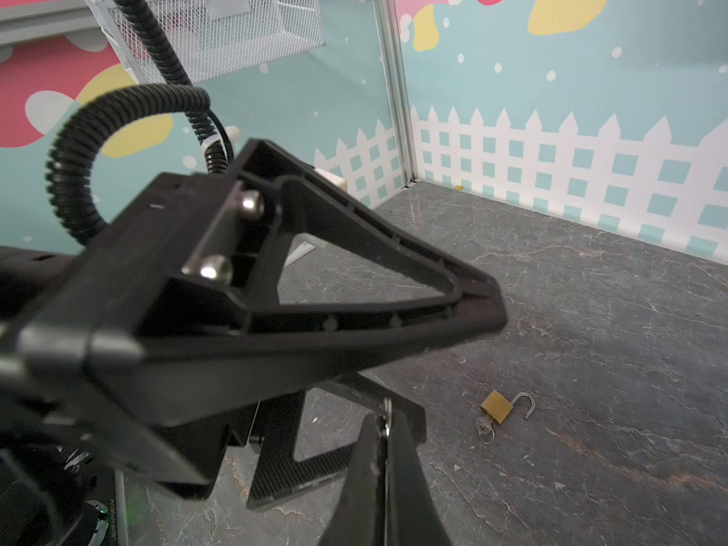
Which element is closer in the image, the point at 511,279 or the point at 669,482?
the point at 669,482

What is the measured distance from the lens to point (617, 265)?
0.417 m

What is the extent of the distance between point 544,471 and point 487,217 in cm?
41.8

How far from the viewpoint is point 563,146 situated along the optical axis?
50.0 cm

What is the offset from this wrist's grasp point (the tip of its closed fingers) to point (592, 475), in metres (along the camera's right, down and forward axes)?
(0.198, 0.121, 0.168)

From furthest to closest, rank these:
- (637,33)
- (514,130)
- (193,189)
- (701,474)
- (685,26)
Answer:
(514,130)
(637,33)
(685,26)
(701,474)
(193,189)

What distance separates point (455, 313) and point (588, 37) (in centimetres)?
54.8

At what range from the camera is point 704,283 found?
0.360 m

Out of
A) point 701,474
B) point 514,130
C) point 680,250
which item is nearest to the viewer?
point 701,474

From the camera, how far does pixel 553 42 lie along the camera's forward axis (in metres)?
0.439

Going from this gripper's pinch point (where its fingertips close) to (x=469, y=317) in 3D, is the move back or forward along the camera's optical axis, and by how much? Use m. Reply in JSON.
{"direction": "back", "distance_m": 0.021}

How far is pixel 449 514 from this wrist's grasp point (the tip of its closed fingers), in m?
0.246

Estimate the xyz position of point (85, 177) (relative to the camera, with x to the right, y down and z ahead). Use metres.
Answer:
(-0.064, -0.021, 0.074)

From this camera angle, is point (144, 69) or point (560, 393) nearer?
point (560, 393)

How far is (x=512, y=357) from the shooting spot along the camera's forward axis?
36.2 centimetres

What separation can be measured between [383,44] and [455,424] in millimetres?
710

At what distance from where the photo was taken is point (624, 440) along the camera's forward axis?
0.275m

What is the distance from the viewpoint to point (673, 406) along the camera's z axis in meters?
0.281

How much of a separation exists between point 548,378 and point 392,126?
64.3cm

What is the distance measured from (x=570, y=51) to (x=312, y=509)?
2.128ft

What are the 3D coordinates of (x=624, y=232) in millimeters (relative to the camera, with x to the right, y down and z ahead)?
(446, -65, 489)

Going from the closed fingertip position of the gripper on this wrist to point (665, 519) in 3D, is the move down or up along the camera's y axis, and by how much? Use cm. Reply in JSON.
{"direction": "down", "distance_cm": 13.6}

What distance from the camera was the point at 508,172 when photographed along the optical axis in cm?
60.8

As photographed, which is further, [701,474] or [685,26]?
[685,26]

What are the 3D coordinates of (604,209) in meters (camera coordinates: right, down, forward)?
(0.417, -0.104, 0.496)

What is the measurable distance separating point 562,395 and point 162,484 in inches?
14.04

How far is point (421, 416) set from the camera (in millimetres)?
147
